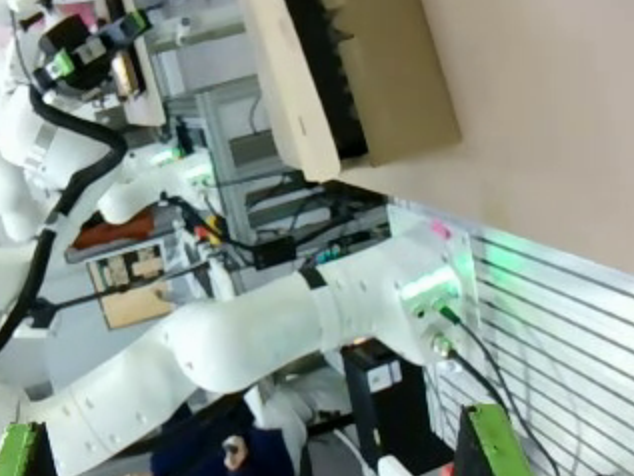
Along the camera's viewing axis, the spot at pixel (x=299, y=311) is 0.933 m out.
Measured from the camera, the closer of the spot at pixel (x=311, y=245) and the spot at pixel (x=575, y=199) is the spot at pixel (x=575, y=199).
The distance from the camera to the spot at pixel (x=513, y=123) is 0.531 m.
